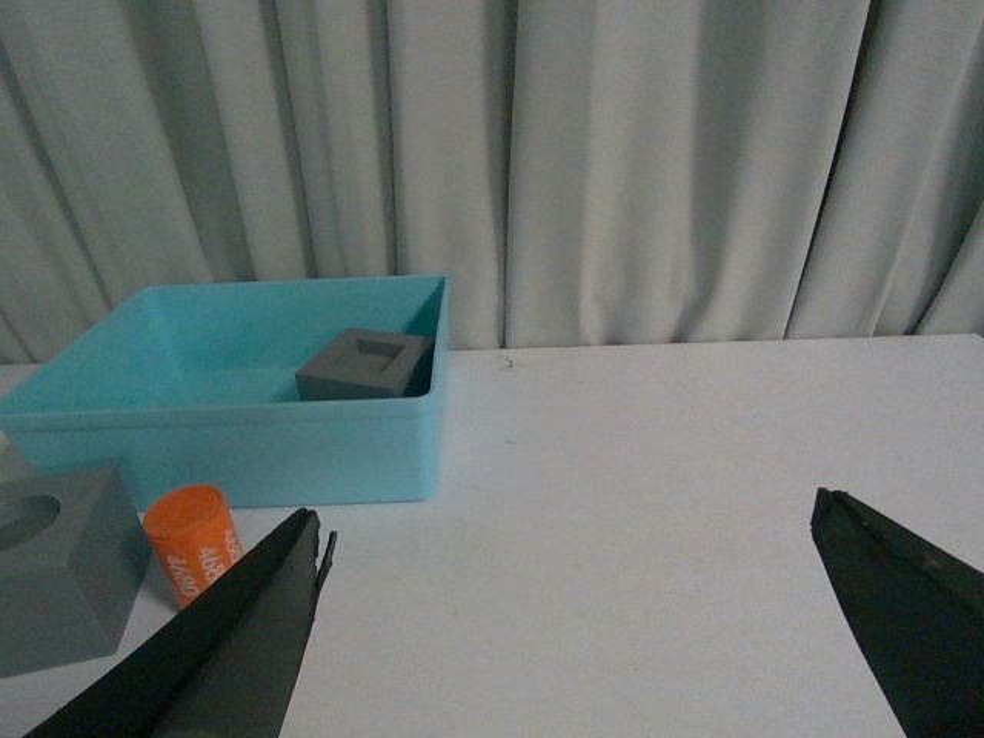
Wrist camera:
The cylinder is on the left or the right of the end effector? left
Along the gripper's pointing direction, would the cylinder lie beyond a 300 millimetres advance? No
